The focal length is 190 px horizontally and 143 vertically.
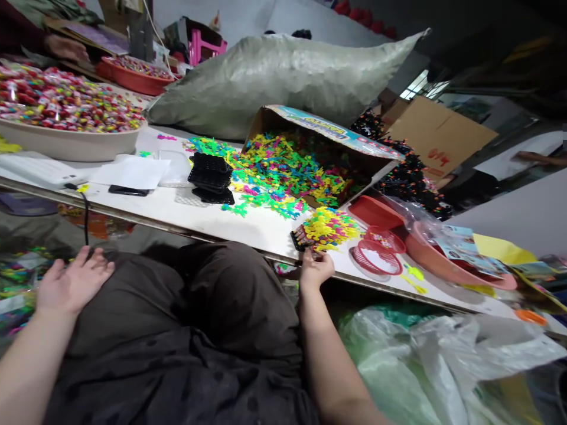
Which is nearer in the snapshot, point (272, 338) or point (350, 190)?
point (272, 338)

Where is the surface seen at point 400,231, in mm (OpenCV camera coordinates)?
(474, 103, 864)

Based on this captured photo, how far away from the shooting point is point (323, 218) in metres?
0.441

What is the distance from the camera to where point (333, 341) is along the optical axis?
34.2 centimetres

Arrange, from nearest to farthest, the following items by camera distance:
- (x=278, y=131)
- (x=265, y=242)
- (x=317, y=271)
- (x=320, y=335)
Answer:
(x=320, y=335)
(x=317, y=271)
(x=265, y=242)
(x=278, y=131)

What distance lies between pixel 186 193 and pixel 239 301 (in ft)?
1.232

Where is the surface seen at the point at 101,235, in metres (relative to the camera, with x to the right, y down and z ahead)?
(-0.872, 0.147, 0.754)

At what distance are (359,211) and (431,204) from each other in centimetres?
49.5

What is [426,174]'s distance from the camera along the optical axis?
1630 millimetres

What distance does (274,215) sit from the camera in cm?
57.7

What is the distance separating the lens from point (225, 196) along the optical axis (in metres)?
0.508

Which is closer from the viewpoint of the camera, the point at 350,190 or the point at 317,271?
the point at 317,271

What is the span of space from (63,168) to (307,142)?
77.2 cm

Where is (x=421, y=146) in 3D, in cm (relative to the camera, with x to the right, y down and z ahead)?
(92.6, -60.1, 145.0)

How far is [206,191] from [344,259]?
0.464 metres

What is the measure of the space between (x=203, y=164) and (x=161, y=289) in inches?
16.17

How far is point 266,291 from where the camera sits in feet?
1.055

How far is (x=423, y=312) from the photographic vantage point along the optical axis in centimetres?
70.0

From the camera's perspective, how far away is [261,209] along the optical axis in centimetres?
56.7

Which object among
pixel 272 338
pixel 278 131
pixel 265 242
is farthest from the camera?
pixel 278 131

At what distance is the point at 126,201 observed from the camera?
1.217 feet

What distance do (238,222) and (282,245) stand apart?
0.141 metres
